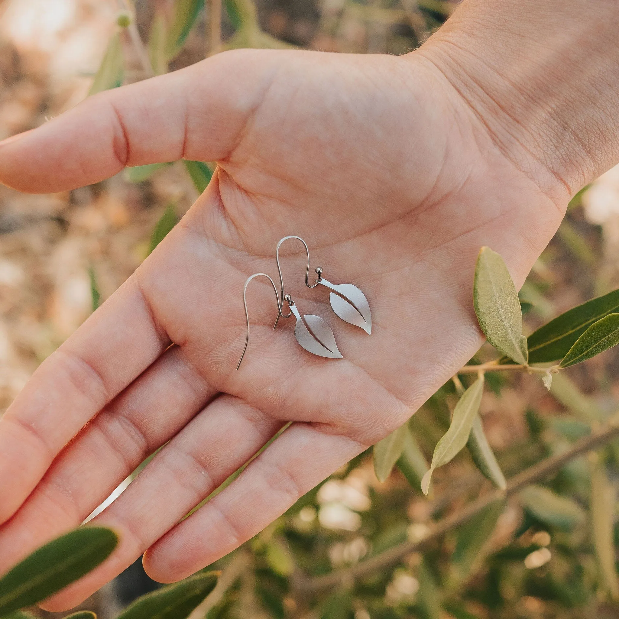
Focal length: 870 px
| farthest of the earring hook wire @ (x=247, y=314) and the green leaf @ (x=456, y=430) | the earring hook wire |
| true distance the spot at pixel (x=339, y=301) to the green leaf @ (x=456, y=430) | 2.0 inches |
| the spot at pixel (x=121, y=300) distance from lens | 8.8 inches |
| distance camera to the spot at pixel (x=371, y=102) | 8.6 inches |
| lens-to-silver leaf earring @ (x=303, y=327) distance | 9.1 inches |
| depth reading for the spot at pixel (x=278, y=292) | 9.3 inches |
